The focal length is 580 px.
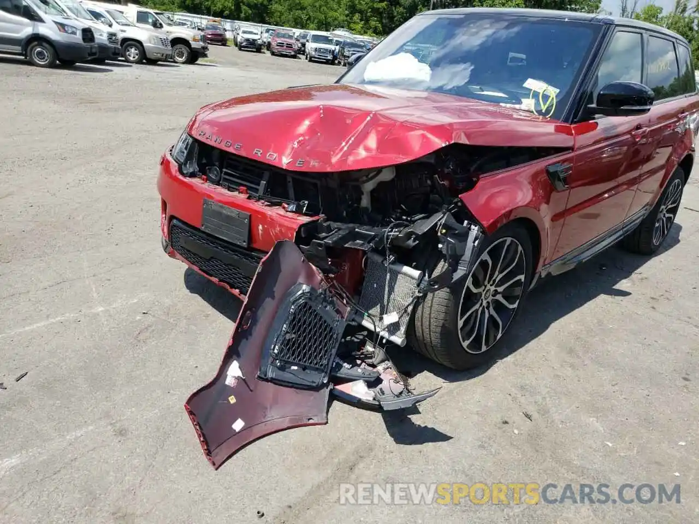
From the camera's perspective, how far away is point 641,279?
5.02 m

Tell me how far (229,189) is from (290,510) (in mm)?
1681

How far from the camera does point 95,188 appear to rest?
5.91m

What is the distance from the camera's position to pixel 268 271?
8.85 ft

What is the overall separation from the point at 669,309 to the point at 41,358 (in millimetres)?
4339

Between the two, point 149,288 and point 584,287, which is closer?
point 149,288

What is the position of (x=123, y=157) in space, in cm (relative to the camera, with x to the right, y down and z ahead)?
(-278, -129, 716)

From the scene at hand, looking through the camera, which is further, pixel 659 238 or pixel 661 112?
pixel 659 238

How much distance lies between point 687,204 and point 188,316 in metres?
7.28

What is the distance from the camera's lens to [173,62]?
21.8m

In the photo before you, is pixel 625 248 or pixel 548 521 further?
pixel 625 248

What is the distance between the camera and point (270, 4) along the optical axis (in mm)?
55562

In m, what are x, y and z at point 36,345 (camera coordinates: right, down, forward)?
(-1.74, 0.47, 3.22)

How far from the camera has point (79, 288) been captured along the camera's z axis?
12.7ft

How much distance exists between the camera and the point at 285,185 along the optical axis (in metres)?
3.00

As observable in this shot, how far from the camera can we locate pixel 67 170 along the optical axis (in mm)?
6398

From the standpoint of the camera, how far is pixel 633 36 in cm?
422

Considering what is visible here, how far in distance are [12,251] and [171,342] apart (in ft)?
6.09

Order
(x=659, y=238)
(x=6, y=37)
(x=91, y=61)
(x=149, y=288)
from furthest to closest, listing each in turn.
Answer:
1. (x=91, y=61)
2. (x=6, y=37)
3. (x=659, y=238)
4. (x=149, y=288)

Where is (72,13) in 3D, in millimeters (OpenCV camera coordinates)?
(-8008, -7187, 16766)

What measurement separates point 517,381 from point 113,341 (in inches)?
91.5

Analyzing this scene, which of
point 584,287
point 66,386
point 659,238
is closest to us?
point 66,386

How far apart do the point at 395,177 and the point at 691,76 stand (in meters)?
4.29
